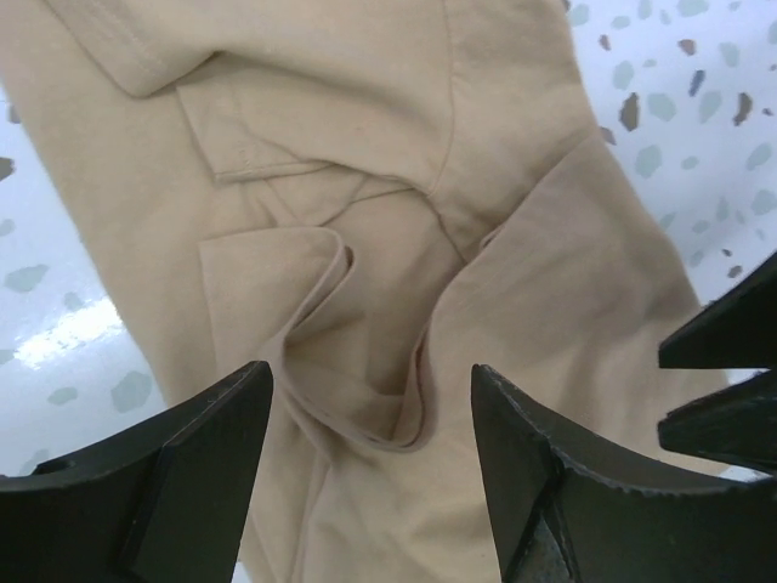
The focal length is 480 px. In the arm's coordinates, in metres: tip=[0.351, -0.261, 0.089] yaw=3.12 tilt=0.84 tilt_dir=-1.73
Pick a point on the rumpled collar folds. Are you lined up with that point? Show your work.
Rumpled collar folds: at (366, 352)
Where the gripper would land if it went straight down: (351, 345)
Error right in the picture ≈ 0.007 m
Error up in the picture ≈ -0.004 m
Picture right, in the arm's axes = (cos(yaw), sin(yaw)) = (cos(3.12), sin(3.12)) = (-1.000, 0.022)
Picture up, in the arm's axes = (-sin(yaw), cos(yaw)) = (-0.022, -1.000)
Move = error right * picture right + error up * picture up = 0.007 * (-1.000, 0.022) + (-0.004) * (-0.022, -1.000) = (-0.007, 0.004) m
Target = tip + move = (0.351, -0.261) + (-0.007, 0.004) = (0.344, -0.257) m
Length of the move = sqrt((-0.007)^2 + 0.004^2) = 0.008 m
Lined up (within 0.02 m)? 0.008 < 0.02, so yes
